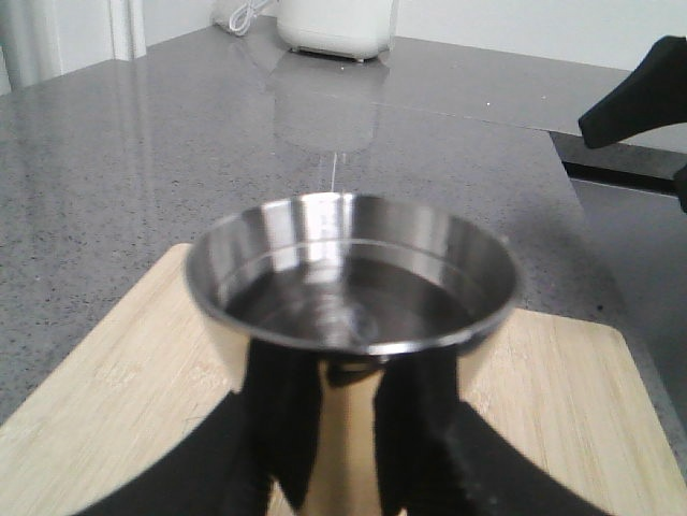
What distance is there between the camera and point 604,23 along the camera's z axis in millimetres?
1193

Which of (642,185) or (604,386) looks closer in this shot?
(604,386)

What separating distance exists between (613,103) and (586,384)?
0.158 m

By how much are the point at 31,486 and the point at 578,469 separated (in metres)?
0.213

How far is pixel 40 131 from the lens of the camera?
509 millimetres

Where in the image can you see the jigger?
[349, 324]

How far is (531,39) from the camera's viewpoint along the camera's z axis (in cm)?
122.8

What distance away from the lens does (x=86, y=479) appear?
0.194m

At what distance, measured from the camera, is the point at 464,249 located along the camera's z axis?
0.282 feet

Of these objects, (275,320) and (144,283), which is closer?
(275,320)

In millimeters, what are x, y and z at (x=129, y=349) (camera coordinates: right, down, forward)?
(-102, 54, 253)

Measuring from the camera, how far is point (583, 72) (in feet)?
3.766

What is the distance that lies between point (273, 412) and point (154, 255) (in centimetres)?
31.1

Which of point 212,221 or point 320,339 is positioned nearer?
point 320,339

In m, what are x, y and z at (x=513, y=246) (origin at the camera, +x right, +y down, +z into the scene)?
(0.137, 0.008, 0.428)

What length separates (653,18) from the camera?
3.857ft

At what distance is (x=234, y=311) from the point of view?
85 millimetres

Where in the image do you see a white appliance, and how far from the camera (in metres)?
(335, 24), 0.904 metres

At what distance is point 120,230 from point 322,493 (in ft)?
1.113
